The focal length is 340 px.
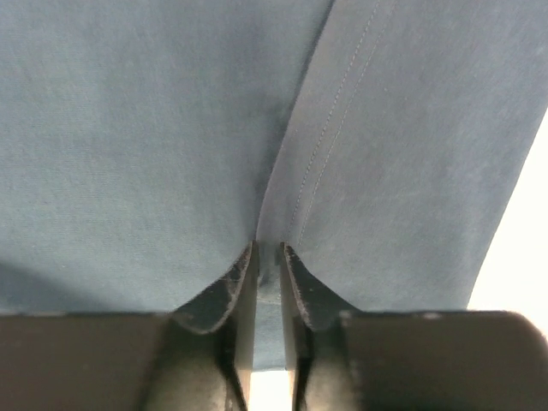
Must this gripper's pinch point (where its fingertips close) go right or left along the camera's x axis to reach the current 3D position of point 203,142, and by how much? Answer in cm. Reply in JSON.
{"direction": "left", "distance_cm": 2.7}

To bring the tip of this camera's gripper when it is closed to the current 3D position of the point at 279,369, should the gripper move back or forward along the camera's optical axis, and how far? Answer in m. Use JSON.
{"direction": "forward", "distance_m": 0.029}

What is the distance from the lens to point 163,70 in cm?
12.9

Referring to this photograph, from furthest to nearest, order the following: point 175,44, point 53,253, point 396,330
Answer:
point 53,253 > point 175,44 > point 396,330

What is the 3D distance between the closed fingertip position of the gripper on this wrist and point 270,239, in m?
0.007

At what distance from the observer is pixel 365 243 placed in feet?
0.514

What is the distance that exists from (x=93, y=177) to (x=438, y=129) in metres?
0.148

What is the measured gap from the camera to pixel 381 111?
13.8cm

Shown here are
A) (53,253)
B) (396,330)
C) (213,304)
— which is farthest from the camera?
(53,253)

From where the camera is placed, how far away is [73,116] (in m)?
0.133

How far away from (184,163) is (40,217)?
0.069 meters

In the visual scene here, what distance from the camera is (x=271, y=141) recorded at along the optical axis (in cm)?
14.0

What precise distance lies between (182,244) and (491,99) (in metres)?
0.147

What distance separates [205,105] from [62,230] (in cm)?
8.5

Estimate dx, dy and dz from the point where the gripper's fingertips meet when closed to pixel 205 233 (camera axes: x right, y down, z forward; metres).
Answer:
(-0.028, -0.009, 0.002)

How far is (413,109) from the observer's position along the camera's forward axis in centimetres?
13.8

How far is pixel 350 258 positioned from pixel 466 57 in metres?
0.097

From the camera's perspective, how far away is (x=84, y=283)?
0.156 m

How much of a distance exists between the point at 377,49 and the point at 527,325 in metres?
0.122

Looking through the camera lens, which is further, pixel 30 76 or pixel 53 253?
pixel 53 253

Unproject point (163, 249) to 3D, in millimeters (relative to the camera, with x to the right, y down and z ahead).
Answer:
(-50, 20, 153)

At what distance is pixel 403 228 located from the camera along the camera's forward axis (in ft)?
0.509

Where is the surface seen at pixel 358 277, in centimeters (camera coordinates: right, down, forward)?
(4.2, 3.5, 16.2)

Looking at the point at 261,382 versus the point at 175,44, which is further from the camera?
the point at 261,382

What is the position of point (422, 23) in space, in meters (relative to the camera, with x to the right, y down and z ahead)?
(0.058, -0.071, 0.128)

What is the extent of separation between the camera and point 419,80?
13.5 centimetres
